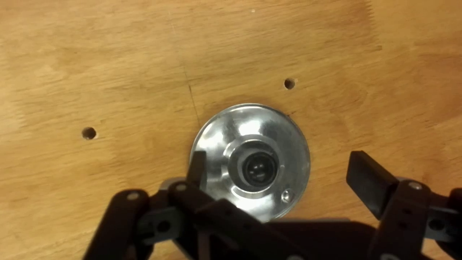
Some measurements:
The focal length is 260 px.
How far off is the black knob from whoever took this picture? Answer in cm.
20.8 centimeters
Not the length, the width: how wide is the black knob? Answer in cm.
2.7 centimeters
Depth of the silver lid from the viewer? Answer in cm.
20.6 centimeters
